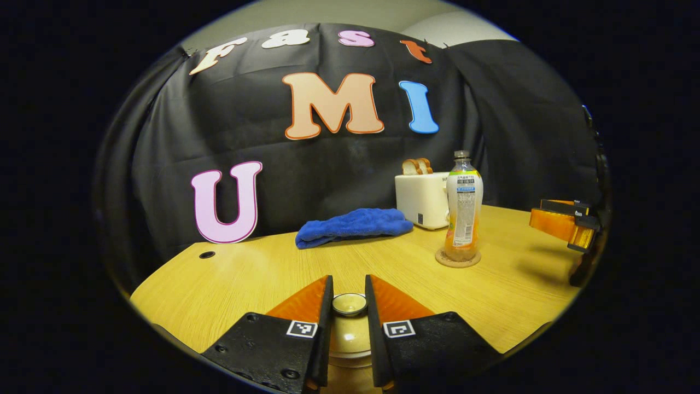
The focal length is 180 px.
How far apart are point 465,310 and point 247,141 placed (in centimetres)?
70.6

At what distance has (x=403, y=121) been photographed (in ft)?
1.978

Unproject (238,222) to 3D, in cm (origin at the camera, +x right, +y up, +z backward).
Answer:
(-36.2, -8.5, -49.1)

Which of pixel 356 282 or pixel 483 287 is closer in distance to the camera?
pixel 483 287

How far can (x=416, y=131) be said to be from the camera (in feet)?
1.982

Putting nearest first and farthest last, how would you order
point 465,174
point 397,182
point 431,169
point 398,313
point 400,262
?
1. point 398,313
2. point 465,174
3. point 400,262
4. point 431,169
5. point 397,182

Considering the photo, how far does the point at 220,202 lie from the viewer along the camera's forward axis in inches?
19.40

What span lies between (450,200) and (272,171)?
0.520 metres

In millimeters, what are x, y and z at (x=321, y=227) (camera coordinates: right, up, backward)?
(-66, -77, -416)

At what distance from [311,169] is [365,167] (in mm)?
187

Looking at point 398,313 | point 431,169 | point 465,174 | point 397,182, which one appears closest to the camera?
point 398,313

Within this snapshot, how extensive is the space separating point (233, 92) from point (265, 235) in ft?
2.077

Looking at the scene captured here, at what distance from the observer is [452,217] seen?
0.236m

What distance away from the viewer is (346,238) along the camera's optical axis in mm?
432

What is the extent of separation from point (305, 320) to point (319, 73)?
791mm

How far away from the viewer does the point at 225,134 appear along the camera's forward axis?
1.520 feet

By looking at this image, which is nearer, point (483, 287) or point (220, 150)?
point (483, 287)

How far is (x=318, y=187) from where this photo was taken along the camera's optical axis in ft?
1.943

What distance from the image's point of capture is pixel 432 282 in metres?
0.201

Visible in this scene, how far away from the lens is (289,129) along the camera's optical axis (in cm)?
52.5

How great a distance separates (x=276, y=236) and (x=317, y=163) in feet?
1.008

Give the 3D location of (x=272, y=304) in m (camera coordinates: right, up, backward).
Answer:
(-0.107, -0.167, -0.188)

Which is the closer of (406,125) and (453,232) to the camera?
(453,232)
